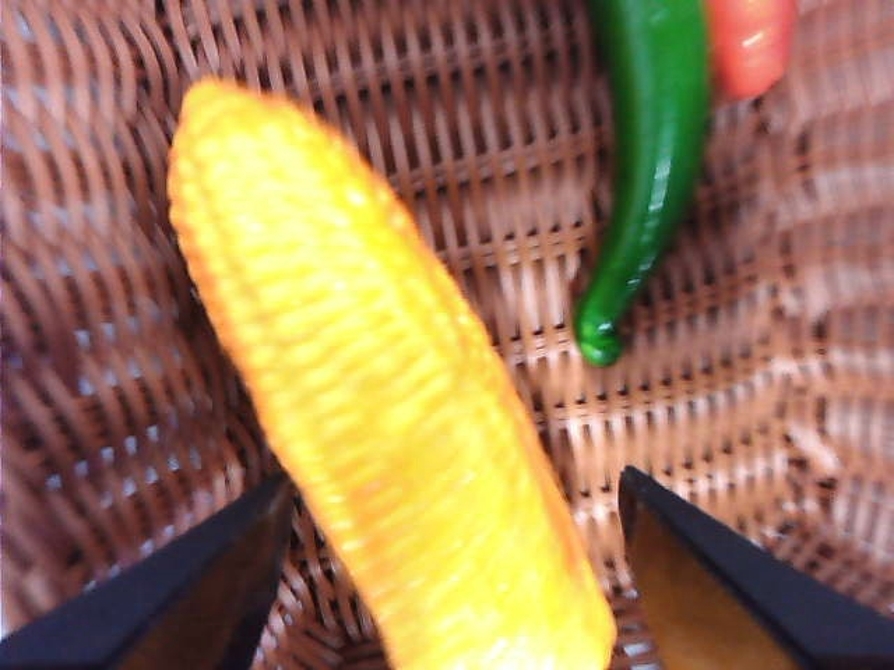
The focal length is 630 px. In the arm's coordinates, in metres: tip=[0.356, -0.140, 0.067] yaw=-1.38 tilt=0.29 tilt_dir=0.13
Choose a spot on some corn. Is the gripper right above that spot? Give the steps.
Corn: pixel (393, 420)
Spot straight below the gripper: (462, 488)
Error right in the image: about -0.012 m
Error up in the image: about 0.016 m
Image right, in the arm's axes = (cos(yaw), sin(yaw)) = (cos(-1.38), sin(-1.38)) = (0.190, -0.982)
Image up, in the arm's axes = (-sin(yaw), cos(yaw)) = (0.982, 0.190)
Move = error right * image right + error up * image up = -0.012 * (0.190, -0.982) + 0.016 * (0.982, 0.190) = (0.013, 0.015) m
Target = tip + move = (0.356, -0.140) + (0.013, 0.015) = (0.369, -0.125) m
Length of the move = sqrt(0.013^2 + 0.015^2) = 0.01985 m
Lined up (within 0.02 m)? 0.01985 < 0.02, so yes
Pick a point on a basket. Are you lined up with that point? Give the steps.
Basket: pixel (421, 140)
Spot straight below the gripper: (462, 488)
Error right in the image: about -0.009 m
Error up in the image: about 0.073 m
Image right, in the arm's axes = (cos(yaw), sin(yaw)) = (cos(-1.38), sin(-1.38)) = (0.190, -0.982)
Image up, in the arm's axes = (-sin(yaw), cos(yaw)) = (0.982, 0.190)
Move = error right * image right + error up * image up = -0.009 * (0.190, -0.982) + 0.073 * (0.982, 0.190) = (0.070, 0.023) m
Target = tip + move = (0.356, -0.140) + (0.070, 0.023) = (0.426, -0.117) m
Length of the move = sqrt(0.070^2 + 0.023^2) = 0.074 m
Lined up (within 0.02 m)? 0.074 >= 0.02, so no
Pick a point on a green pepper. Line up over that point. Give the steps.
Green pepper: pixel (643, 183)
Spot straight below the gripper: (462, 488)
Error right in the image: about 0.038 m
Error up in the image: about 0.061 m
Image right, in the arm's axes = (cos(yaw), sin(yaw)) = (cos(-1.38), sin(-1.38)) = (0.190, -0.982)
Image up, in the arm's axes = (-sin(yaw), cos(yaw)) = (0.982, 0.190)
Move = error right * image right + error up * image up = 0.038 * (0.190, -0.982) + 0.061 * (0.982, 0.190) = (0.067, -0.026) m
Target = tip + move = (0.356, -0.140) + (0.067, -0.026) = (0.423, -0.166) m
Length of the move = sqrt(0.067^2 + (-0.026)^2) = 0.072 m
Lined up before moving (within 0.02 m)? 0.072 >= 0.02, so no
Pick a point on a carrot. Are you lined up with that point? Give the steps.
Carrot: pixel (748, 42)
Spot straight below the gripper: (462, 488)
Error right in the image: about 0.060 m
Error up in the image: about 0.089 m
Image right, in the arm's axes = (cos(yaw), sin(yaw)) = (cos(-1.38), sin(-1.38)) = (0.190, -0.982)
Image up, in the arm's axes = (-sin(yaw), cos(yaw)) = (0.982, 0.190)
Move = error right * image right + error up * image up = 0.060 * (0.190, -0.982) + 0.089 * (0.982, 0.190) = (0.099, -0.042) m
Target = tip + move = (0.356, -0.140) + (0.099, -0.042) = (0.455, -0.182) m
Length of the move = sqrt(0.099^2 + (-0.042)^2) = 0.108 m
Lined up (within 0.02 m)? 0.108 >= 0.02, so no
